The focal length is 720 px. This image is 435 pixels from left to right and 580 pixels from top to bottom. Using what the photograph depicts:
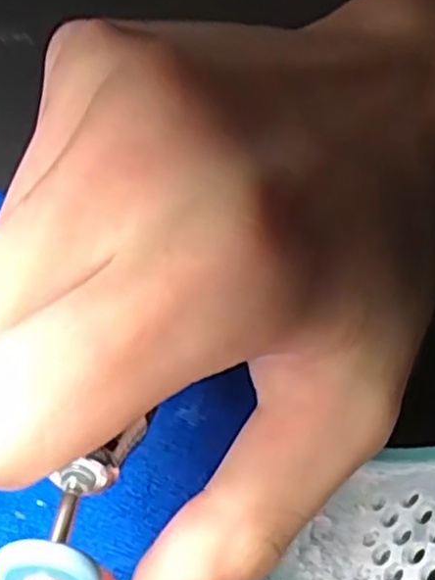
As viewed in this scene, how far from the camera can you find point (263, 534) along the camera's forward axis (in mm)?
118

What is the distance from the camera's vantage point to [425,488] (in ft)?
0.56

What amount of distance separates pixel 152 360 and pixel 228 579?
0.04m

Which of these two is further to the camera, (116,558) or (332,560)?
(332,560)

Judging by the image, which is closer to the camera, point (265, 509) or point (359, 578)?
point (265, 509)

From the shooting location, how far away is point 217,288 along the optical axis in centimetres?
10.4

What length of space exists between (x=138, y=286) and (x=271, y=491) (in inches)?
1.76

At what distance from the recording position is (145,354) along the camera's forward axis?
0.339 feet

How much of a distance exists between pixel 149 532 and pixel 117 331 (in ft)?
0.17

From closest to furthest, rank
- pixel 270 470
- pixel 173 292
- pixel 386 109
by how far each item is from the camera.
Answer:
pixel 173 292
pixel 270 470
pixel 386 109

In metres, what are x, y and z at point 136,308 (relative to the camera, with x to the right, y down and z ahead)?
(-0.011, 0.003, 0.103)

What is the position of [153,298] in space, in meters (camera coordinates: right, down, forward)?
(-0.009, 0.001, 0.103)

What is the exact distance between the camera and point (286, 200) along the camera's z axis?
11.2 centimetres

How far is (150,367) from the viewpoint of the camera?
0.10 meters

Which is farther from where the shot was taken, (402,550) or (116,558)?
(402,550)

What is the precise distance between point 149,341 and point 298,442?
1.63 inches

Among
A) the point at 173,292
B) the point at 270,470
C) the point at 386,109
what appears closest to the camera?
the point at 173,292

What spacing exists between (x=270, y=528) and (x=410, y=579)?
2.26 inches

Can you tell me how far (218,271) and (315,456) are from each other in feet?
0.15

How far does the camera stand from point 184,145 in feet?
0.37

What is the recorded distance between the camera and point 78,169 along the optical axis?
11.5cm

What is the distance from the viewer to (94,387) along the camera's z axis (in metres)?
0.10

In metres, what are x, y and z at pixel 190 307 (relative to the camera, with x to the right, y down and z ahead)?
(-0.004, 0.003, 0.103)
